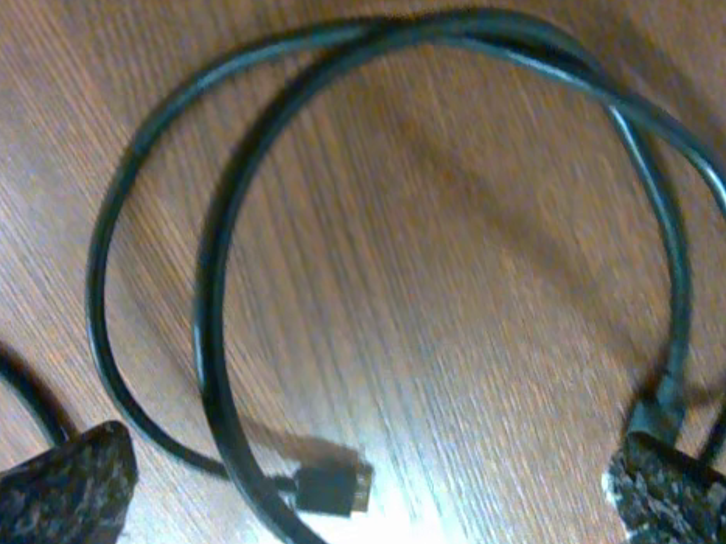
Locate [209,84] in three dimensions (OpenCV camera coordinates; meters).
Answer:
(-0.045, -0.056, 0.152)

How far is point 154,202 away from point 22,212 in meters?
0.04

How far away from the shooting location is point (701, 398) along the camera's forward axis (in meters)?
0.17

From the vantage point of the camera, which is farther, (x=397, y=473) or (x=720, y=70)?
(x=397, y=473)

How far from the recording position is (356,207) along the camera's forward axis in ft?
0.52

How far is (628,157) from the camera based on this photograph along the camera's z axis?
0.15 metres

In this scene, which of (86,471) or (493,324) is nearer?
(86,471)

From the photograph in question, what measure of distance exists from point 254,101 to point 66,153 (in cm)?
6.4

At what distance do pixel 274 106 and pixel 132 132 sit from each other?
0.05m

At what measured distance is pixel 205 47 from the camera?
151 mm

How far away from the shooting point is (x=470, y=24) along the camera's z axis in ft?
0.45

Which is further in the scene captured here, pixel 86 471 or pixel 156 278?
pixel 156 278

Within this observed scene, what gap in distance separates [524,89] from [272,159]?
0.257 feet

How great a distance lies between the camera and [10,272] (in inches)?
6.95

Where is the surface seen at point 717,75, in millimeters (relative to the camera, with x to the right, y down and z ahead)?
(102, -57, 140)

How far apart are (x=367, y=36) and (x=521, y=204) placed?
0.07m

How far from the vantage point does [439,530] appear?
0.622ft

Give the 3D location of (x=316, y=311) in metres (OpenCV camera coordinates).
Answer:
(-0.015, 0.013, 0.170)

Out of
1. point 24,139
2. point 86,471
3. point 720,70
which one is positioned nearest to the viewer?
point 86,471

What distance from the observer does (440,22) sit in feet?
0.45

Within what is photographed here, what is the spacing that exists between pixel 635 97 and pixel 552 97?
23 millimetres

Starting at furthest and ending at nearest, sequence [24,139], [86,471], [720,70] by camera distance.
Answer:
[24,139]
[720,70]
[86,471]

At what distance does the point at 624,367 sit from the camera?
0.17 m
